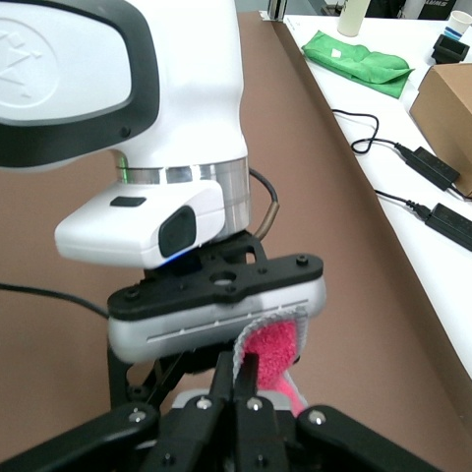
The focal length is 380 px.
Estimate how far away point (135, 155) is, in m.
0.188
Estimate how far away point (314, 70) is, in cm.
98.5
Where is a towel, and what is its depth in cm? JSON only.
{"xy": [384, 73], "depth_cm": 98.3}
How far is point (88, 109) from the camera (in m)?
0.154
